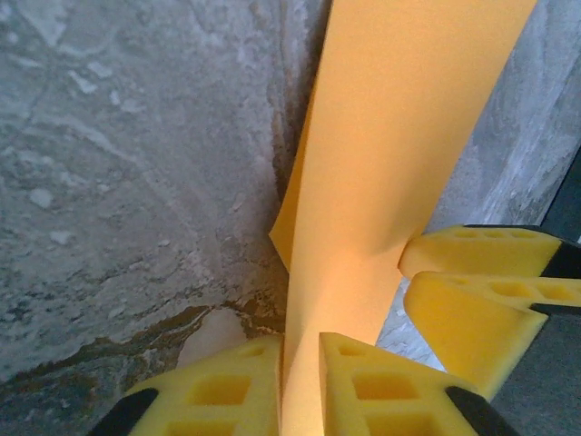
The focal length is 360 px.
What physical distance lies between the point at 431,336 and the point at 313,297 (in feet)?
0.136

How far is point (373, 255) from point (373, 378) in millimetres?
67

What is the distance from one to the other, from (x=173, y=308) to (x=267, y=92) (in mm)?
49

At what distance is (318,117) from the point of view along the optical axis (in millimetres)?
81

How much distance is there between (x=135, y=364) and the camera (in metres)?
0.075

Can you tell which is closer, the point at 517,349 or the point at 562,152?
the point at 517,349

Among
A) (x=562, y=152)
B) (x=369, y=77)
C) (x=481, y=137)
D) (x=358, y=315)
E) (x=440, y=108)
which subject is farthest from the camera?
(x=562, y=152)

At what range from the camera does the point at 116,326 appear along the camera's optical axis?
68 millimetres

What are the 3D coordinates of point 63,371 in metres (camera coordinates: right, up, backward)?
(-0.042, -0.027, -0.063)

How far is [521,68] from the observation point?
0.167 m

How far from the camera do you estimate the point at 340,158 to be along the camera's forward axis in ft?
0.309

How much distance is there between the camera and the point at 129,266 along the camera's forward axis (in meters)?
0.064

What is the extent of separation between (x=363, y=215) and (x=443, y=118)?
49 mm

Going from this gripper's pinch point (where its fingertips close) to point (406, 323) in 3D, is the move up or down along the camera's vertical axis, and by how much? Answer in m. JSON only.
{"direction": "down", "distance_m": 0.024}

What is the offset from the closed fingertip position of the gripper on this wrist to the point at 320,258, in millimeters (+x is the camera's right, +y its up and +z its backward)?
(6, 23, -13)

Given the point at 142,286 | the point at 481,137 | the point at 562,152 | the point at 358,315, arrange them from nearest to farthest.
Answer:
the point at 142,286, the point at 358,315, the point at 481,137, the point at 562,152

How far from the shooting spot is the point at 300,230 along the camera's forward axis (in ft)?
0.302

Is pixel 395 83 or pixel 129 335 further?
pixel 395 83

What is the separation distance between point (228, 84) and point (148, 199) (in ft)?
0.081

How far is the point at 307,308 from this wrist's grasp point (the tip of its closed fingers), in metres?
0.019

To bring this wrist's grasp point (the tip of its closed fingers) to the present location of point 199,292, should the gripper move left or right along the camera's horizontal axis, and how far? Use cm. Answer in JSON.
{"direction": "left", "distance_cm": 2.3}

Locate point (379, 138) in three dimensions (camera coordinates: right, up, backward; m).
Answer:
(0.024, 0.023, -0.103)

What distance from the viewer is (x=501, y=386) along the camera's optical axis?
0.324 ft

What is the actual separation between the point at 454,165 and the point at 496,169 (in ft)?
0.226

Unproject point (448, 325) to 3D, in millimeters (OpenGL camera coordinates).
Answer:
(48, -33, -111)

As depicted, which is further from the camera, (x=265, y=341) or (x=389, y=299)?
(x=389, y=299)

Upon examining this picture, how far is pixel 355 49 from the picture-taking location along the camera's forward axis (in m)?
0.082
